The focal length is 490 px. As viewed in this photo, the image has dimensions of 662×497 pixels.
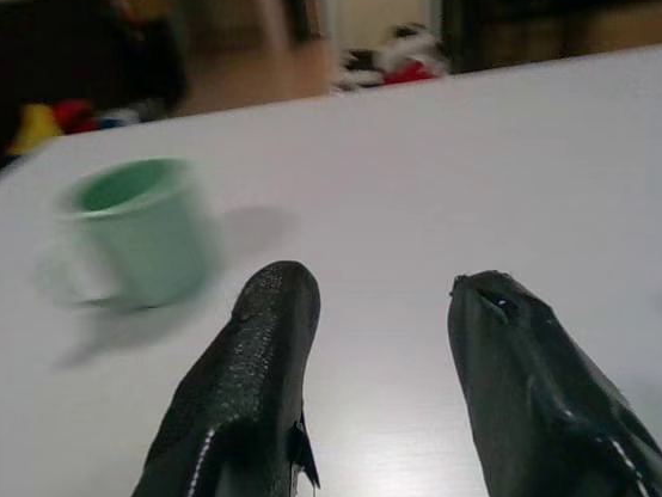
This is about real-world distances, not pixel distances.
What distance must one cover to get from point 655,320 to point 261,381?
10.59 inches

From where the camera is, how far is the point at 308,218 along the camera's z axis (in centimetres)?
40.7

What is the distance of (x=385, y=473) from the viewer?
21.2 cm

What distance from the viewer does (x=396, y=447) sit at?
0.22 metres

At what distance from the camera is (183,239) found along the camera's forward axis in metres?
0.33

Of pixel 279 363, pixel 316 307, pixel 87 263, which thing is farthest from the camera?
pixel 87 263

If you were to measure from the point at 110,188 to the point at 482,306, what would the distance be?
1.059 feet

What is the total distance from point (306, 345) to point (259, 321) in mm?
14

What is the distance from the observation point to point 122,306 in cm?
34.4

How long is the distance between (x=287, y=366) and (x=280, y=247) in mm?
310

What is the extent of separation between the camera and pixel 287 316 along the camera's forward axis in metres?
0.08

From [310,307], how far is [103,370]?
0.839ft

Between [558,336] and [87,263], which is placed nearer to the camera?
[558,336]

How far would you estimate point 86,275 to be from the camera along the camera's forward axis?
380 millimetres

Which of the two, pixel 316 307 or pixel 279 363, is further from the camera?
pixel 316 307

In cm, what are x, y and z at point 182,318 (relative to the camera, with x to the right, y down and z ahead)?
(-9.9, 4.7, 32.7)

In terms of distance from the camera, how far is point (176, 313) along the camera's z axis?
1.086ft

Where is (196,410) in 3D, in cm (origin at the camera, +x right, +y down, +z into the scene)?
(-1.7, 2.0, 6.1)

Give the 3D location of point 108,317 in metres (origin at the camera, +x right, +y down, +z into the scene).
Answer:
(-0.153, 0.047, 0.337)

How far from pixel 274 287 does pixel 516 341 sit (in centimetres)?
4.0

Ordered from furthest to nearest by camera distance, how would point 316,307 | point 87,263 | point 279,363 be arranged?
point 87,263 → point 316,307 → point 279,363

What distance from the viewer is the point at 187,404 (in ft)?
0.21
